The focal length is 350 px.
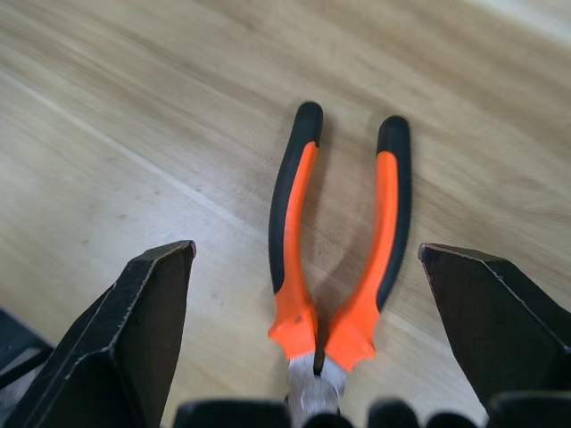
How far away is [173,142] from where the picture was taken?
6.66 inches

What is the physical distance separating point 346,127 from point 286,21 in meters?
0.06

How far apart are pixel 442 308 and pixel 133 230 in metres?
0.14

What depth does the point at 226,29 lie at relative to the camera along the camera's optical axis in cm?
17.2

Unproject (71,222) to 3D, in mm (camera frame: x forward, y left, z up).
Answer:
(169, 102, -4)

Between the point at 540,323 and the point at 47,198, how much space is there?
197 mm

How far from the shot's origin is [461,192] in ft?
0.50

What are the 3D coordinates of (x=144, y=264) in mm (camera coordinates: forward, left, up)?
(75, 30, -11)

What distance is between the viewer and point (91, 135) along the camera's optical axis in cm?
17.4

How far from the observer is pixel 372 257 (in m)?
0.15

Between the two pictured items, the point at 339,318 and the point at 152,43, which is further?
the point at 152,43

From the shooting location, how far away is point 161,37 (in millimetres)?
176

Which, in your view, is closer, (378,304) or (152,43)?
(378,304)

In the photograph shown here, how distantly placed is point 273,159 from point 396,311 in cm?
8.5

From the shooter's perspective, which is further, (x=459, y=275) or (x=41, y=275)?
(x=41, y=275)

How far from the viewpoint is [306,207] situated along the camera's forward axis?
16.0 centimetres

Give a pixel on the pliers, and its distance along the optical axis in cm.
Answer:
(290,232), 14.9 cm

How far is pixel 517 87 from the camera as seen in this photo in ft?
0.51
